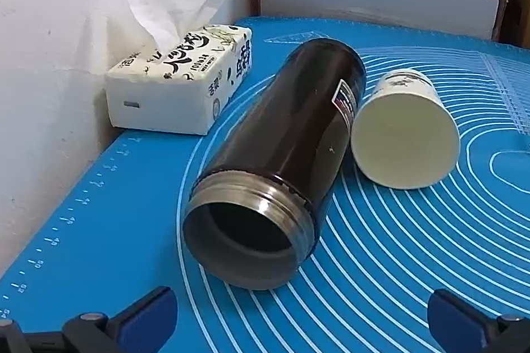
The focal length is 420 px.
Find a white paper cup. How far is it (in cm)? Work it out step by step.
Location: (405, 136)
Edges: (355, 162), (445, 107)
Span in the image = √((445 - 355)² + (162 - 107)²) = 105 px
Physical span ≈ 6.7 cm
Depth = focal length · physical span / span in the image = 420 · 6.7 / 105 = 26.8 cm
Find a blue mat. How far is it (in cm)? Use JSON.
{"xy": [388, 276], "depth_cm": 21.6}
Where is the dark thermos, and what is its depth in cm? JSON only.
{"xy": [275, 169], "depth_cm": 18.5}
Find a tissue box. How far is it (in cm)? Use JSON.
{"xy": [180, 79], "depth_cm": 29.0}
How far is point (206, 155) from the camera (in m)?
0.300
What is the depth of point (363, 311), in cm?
19.8
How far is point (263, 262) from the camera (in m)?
0.193
